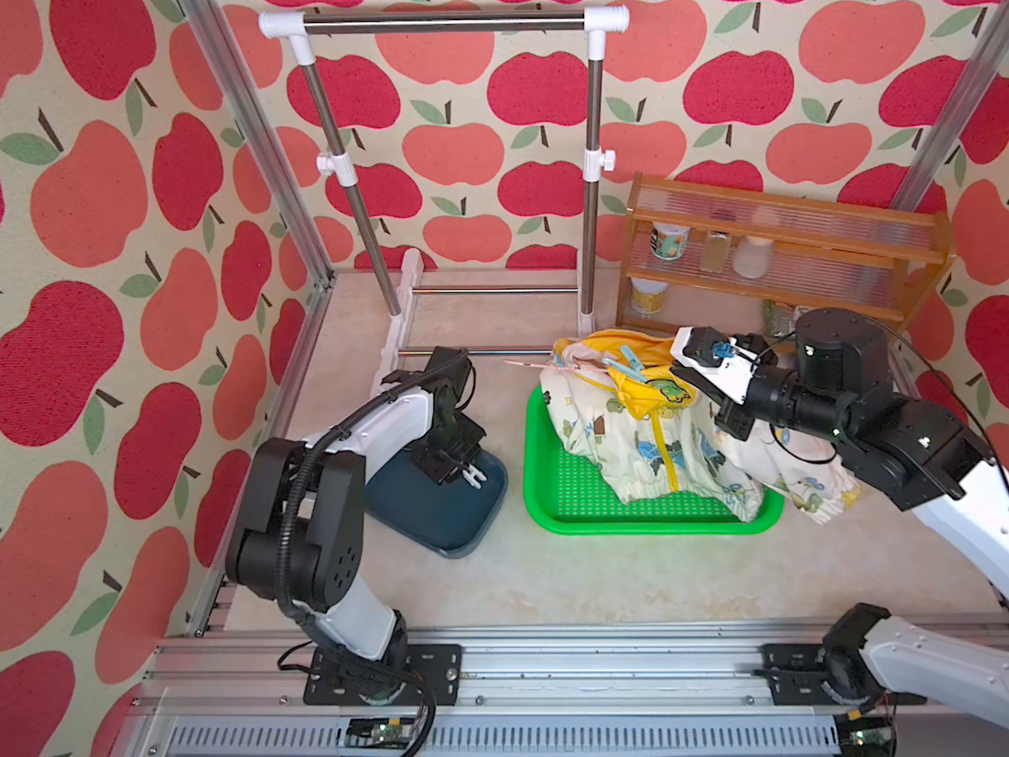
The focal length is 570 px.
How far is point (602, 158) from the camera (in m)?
0.822
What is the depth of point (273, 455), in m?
0.484
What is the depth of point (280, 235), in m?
1.116
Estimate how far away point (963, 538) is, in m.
0.446
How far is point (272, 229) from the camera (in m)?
1.071
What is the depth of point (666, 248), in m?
1.019
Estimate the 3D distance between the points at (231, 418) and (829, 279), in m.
1.045
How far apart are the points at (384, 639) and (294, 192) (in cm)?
82.6
